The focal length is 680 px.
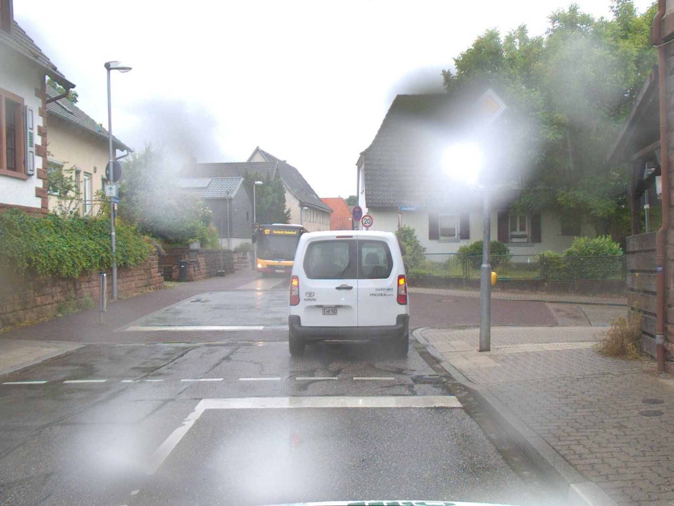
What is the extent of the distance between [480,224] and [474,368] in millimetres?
26069

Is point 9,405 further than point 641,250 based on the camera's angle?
Yes

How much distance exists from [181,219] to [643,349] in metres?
30.6

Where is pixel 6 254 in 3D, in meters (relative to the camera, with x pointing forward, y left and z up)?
(13.22, 6.27, -0.02)

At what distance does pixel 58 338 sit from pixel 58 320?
6.53 ft

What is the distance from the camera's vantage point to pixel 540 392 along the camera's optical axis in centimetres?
676

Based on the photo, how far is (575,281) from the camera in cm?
2295

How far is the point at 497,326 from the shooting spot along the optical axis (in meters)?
14.4

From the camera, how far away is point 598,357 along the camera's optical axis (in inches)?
346

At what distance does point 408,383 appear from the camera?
9.52 m

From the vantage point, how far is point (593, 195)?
2752cm

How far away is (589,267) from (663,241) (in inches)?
651

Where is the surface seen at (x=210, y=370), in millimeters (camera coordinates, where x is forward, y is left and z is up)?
(9027, 1652, -1468)

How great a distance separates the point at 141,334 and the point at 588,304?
1308 centimetres

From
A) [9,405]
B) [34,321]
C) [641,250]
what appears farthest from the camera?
[34,321]

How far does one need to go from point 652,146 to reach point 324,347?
5.01 m

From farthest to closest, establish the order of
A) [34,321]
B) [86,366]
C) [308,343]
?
[86,366], [34,321], [308,343]

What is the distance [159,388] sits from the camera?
7898mm

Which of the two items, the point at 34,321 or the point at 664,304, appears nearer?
the point at 664,304

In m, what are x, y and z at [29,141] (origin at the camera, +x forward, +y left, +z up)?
(18.88, 8.37, 2.90)

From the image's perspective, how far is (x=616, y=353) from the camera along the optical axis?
898cm

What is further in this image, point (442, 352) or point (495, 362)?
point (442, 352)

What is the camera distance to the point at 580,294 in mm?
22892
